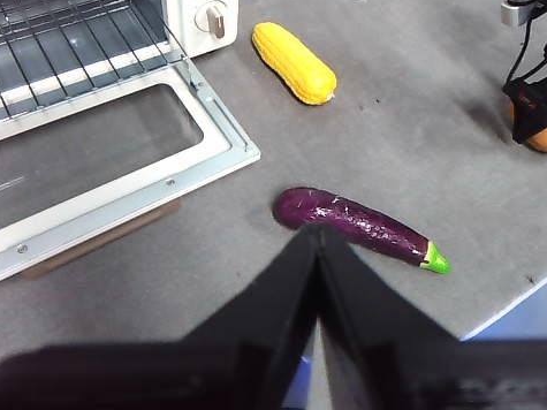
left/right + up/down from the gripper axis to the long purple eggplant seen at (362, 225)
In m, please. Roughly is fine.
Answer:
right: 0.04m, down: 0.17m
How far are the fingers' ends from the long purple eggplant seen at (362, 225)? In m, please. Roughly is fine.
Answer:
0.36m
